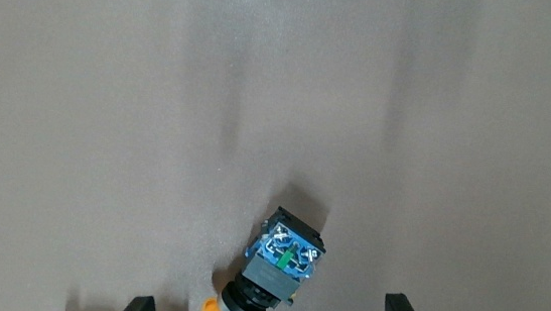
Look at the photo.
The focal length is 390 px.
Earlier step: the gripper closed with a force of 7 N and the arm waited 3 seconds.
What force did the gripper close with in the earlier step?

7 N

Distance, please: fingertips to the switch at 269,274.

2.3 in

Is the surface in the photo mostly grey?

Yes, the surface is mostly grey.

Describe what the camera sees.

A small part with a black end, a grey section and a clear blue section lies on a plain grey surface, near the bottom of the view. Something orange shows beside its black end. Two dark gripper tips poke in at the bottom edge, and the rest of the surface is empty apart from soft shadows.

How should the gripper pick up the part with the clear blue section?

Grip it gently across the sides of its body and avoid squeezing the clear blue section too hard.

